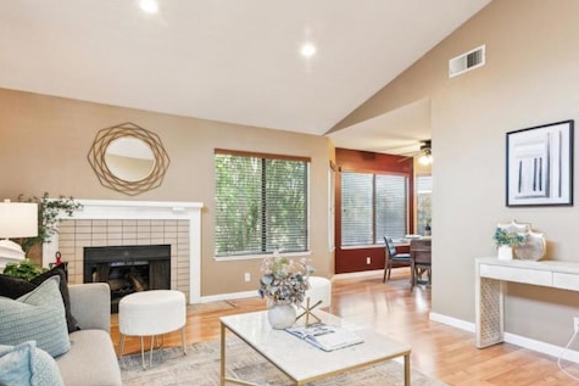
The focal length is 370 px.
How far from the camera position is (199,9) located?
3313mm

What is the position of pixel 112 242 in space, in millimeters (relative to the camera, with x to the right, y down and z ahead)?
(-2071, 599, 4538)

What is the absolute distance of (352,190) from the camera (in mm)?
7113

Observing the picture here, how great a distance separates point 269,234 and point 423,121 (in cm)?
271

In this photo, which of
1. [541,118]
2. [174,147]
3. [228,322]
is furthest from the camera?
[174,147]

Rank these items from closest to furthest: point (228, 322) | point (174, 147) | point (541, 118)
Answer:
point (228, 322) < point (541, 118) < point (174, 147)

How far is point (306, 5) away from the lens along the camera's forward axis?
11.1ft

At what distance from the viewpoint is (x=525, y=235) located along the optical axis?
2.99 metres

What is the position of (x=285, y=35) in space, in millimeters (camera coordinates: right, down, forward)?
(-25, -1535, 3766)

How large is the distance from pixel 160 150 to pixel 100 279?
172 centimetres

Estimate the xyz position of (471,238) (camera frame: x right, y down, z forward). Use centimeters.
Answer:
(180, 45, 357)

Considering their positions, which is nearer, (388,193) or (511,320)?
(511,320)

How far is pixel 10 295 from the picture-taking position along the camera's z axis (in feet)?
7.17

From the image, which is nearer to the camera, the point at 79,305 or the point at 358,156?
the point at 79,305

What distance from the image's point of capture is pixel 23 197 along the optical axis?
4174mm

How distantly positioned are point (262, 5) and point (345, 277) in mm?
4813

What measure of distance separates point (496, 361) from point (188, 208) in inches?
150

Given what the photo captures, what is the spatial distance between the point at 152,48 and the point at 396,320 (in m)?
3.72

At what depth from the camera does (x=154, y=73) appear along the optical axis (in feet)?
13.6

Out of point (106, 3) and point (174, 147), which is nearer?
point (106, 3)

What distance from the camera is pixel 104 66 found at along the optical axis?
3.95 meters

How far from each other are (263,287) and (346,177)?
510 cm

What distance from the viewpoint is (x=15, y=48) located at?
3608 millimetres
